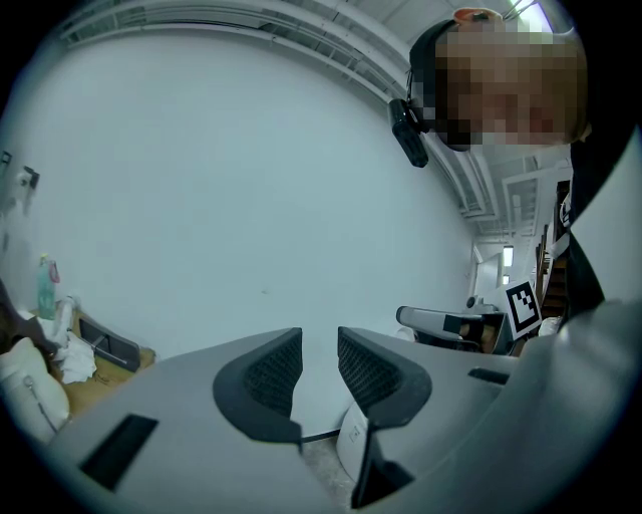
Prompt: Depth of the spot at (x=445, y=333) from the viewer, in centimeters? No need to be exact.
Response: 14 centimeters

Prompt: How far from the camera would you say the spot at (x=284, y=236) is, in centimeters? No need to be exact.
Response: 65 centimeters

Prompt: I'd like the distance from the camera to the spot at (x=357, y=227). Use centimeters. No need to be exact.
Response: 84 centimeters

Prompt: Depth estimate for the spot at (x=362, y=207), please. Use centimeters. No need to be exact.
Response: 86 centimeters

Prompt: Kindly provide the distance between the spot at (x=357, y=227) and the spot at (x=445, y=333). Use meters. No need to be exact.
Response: 0.75 meters

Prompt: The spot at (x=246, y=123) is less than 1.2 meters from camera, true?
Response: yes

